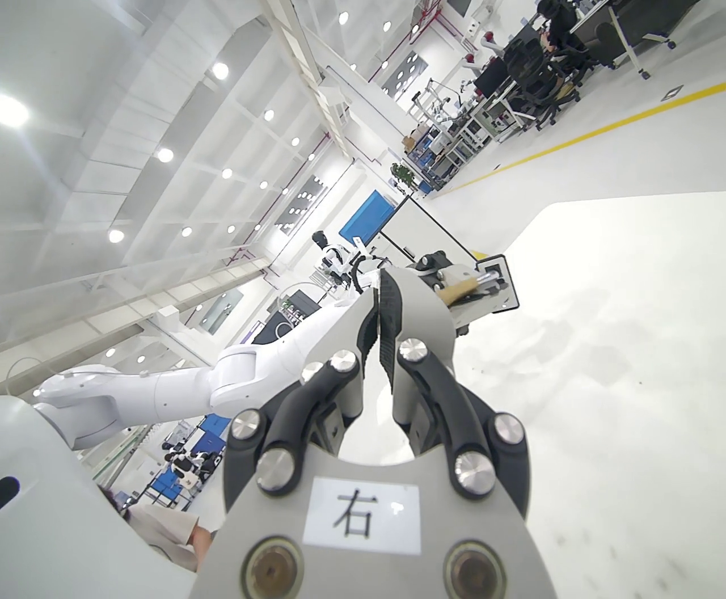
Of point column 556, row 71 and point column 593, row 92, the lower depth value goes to point column 593, row 92.
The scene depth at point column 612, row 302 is 1.0 ft.
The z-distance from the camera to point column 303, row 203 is 21.2 ft.
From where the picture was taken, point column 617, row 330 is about 0.9 ft away.
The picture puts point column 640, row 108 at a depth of 6.1 ft.
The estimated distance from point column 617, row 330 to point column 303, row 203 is 22.2 ft.
